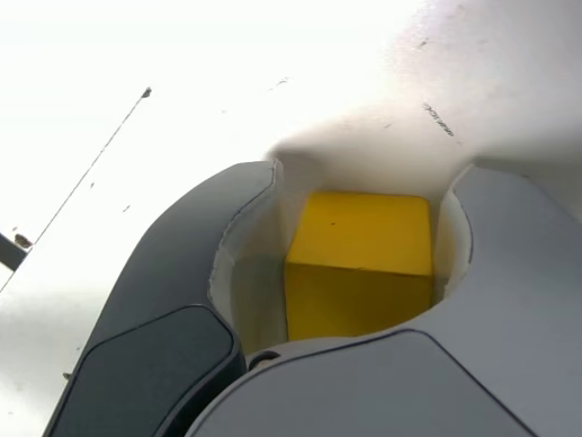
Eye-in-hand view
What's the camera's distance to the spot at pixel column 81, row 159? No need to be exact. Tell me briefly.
170 millimetres, roughly.
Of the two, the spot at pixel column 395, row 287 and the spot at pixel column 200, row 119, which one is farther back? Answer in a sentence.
The spot at pixel column 200, row 119 is more distant.
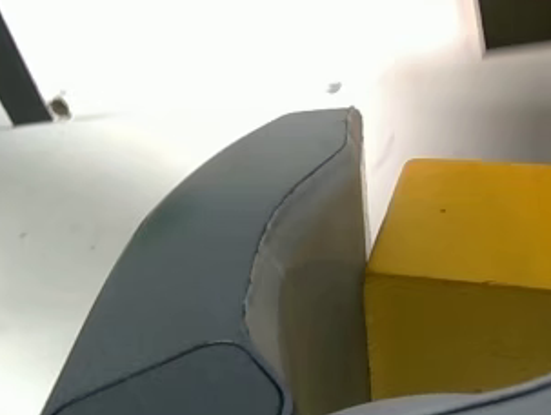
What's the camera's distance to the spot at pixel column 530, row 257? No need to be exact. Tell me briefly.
114 millimetres, roughly.
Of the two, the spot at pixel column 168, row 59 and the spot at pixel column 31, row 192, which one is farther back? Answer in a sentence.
The spot at pixel column 31, row 192 is more distant.
